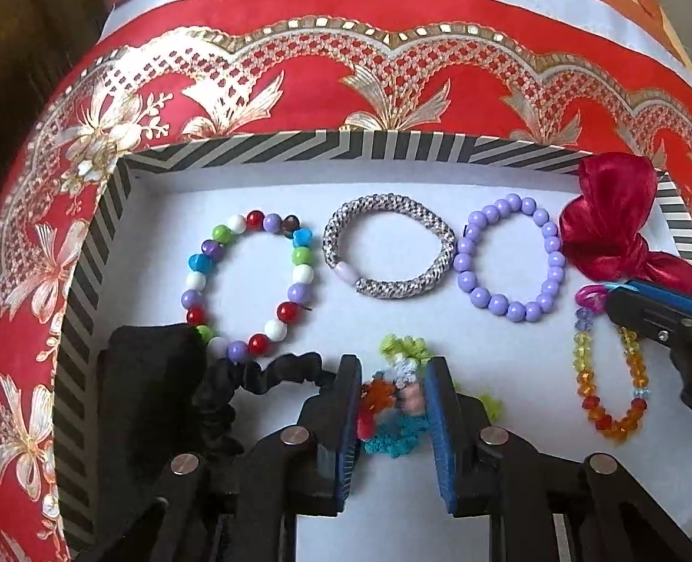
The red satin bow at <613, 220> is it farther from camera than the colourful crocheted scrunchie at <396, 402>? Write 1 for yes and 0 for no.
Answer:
1
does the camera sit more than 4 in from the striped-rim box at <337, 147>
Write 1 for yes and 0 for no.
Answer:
1
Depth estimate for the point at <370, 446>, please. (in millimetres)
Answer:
127 mm
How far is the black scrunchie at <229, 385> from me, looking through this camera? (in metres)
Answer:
0.124 m
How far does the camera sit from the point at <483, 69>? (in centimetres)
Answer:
20.4 cm
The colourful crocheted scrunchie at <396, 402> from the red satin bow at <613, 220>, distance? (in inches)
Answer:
5.8 in
